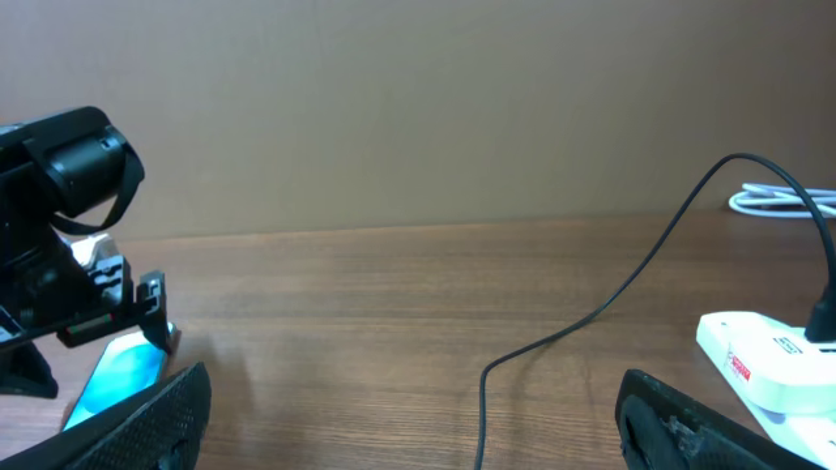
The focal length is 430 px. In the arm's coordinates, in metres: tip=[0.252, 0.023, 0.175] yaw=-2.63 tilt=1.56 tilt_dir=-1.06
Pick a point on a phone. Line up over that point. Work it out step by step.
Phone: at (128, 370)
Spot straight below the gripper: below the image
Gap right in the image ~ -0.295 m
Gap up in the image ~ 0.236 m
Image right, in the arm's axes = (cos(yaw), sin(yaw)) = (cos(-2.63), sin(-2.63)) = (-0.872, -0.490)
Image up, in the arm's axes = (-sin(yaw), cos(yaw)) = (0.490, -0.872)
Move = gap right * image right + gap up * image up = -0.295 * (-0.872, -0.490) + 0.236 * (0.490, -0.872) = (0.373, -0.061) m
New position = tip + move = (0.252, 0.023) + (0.373, -0.061) = (0.625, -0.038) m
Distance to move = sqrt(0.373**2 + (-0.061)**2) = 0.378 m
Lined up already (within 0.02 m)? 0.378 >= 0.02, so no
